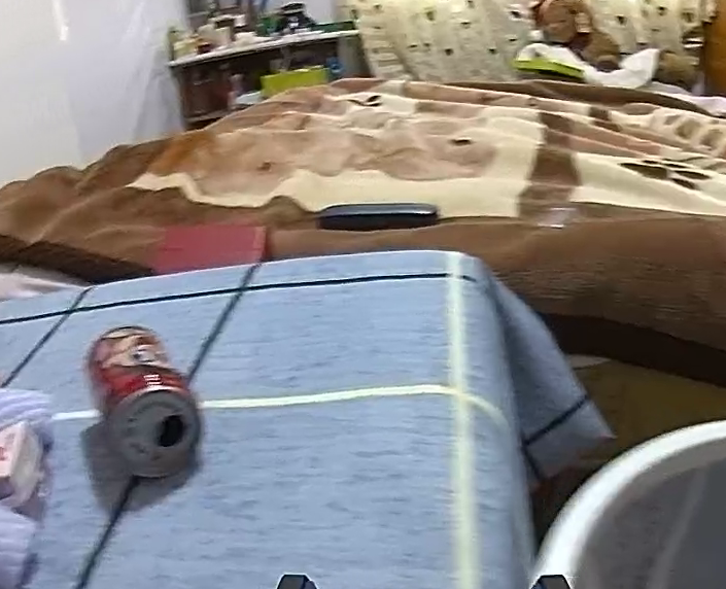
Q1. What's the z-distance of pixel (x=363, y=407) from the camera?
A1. 12.6in

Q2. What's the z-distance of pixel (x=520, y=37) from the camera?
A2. 98.1in

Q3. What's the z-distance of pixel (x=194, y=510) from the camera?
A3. 10.5in

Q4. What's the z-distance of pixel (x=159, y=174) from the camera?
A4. 38.6in

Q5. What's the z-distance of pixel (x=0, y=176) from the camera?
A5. 60.6in

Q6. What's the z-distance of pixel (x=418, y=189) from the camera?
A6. 34.4in

